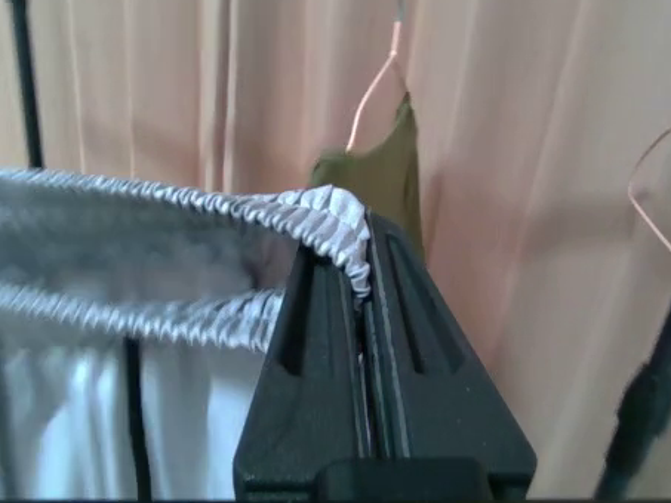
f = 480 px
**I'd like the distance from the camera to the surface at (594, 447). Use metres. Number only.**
0.675

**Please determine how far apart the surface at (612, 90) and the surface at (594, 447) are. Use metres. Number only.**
0.476

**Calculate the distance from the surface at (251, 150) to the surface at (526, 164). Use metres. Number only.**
0.378

